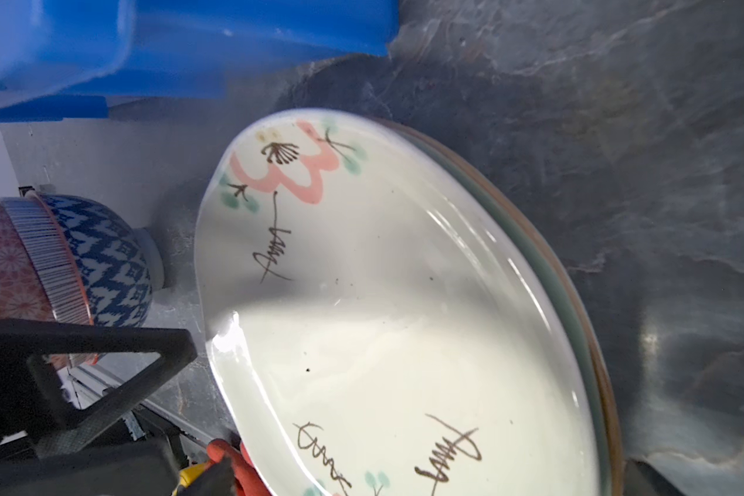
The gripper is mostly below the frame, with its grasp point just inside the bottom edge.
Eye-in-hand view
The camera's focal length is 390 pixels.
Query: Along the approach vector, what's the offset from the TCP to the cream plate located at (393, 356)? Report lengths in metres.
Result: 0.058 m.
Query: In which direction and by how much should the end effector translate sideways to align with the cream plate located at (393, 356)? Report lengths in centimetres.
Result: Left by 1.2 cm.
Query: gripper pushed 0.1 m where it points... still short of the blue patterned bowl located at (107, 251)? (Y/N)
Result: Y.
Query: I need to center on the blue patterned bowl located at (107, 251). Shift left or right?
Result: Left.
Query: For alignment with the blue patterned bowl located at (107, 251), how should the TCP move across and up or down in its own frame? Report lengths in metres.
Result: Left by 0.206 m and down by 0.023 m.
